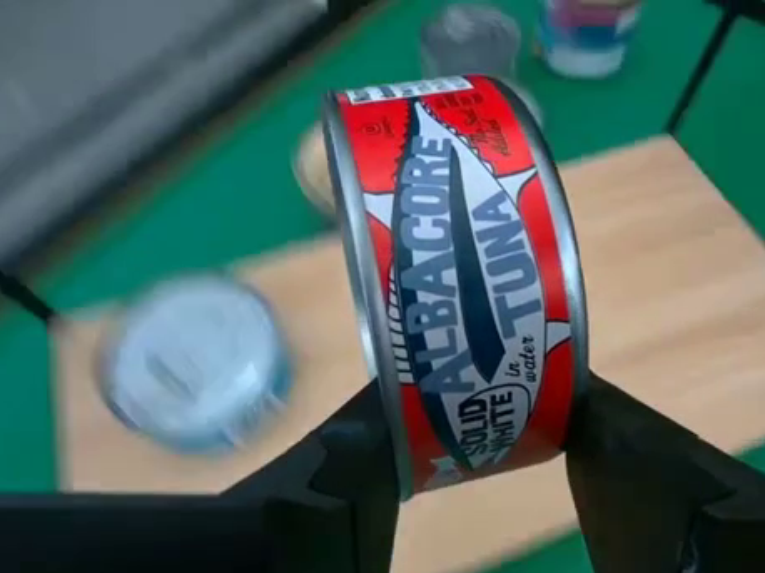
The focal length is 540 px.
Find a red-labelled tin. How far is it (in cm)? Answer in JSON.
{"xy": [463, 261], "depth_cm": 7.9}
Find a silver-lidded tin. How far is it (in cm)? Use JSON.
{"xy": [192, 360], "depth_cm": 25.8}
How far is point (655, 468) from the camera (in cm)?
6.7
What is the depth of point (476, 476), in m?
0.098
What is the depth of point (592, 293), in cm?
30.6
